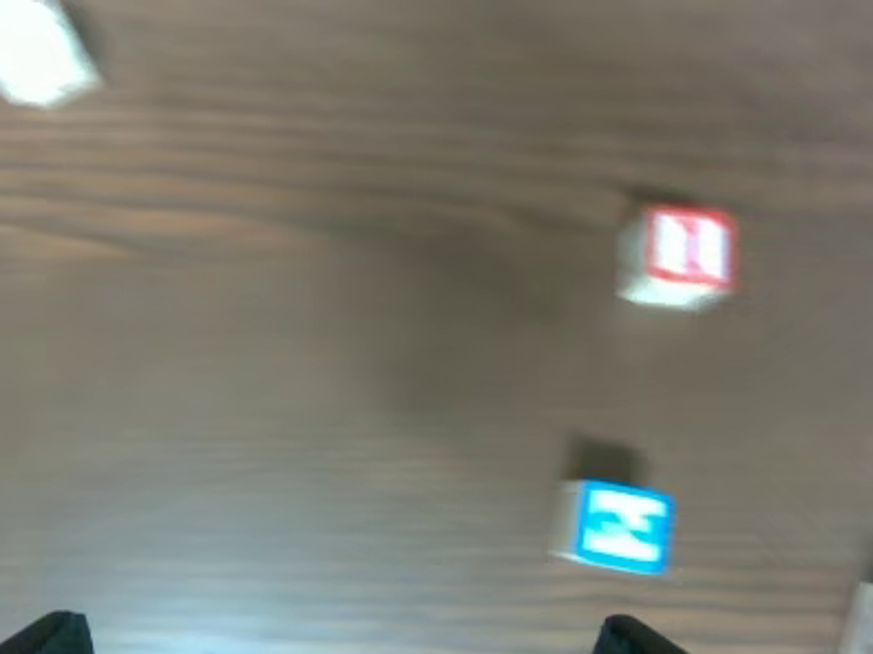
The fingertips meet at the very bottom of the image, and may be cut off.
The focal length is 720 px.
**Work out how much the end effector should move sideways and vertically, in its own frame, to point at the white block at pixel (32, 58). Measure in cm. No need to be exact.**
Left 13cm, up 7cm

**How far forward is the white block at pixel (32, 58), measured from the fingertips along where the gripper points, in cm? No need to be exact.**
Around 26cm

